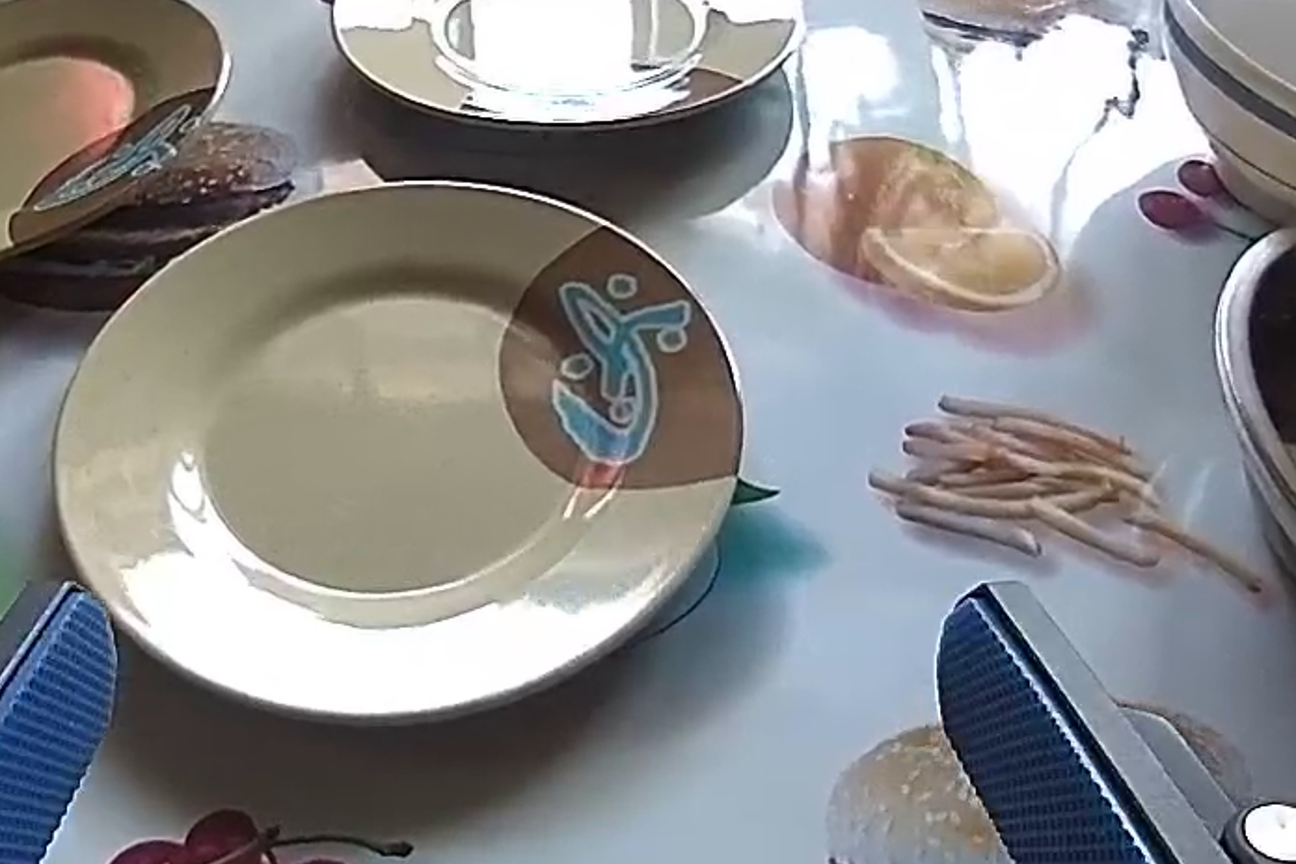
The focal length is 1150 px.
Q1. Considering the gripper fingers open to 6 cm, is the beige plate at pixel (393,451) narrow enough to fit between them?
A1. Nope

Q2. How should the beige plate at pixel (393,451) be displaced, using the camera's left/right, up/down and forward/back directions, so that it sits where the round cream speckled plate at pixel (539,13) is?
A2. Right 3.5 cm; up 12.6 cm; forward 12.3 cm

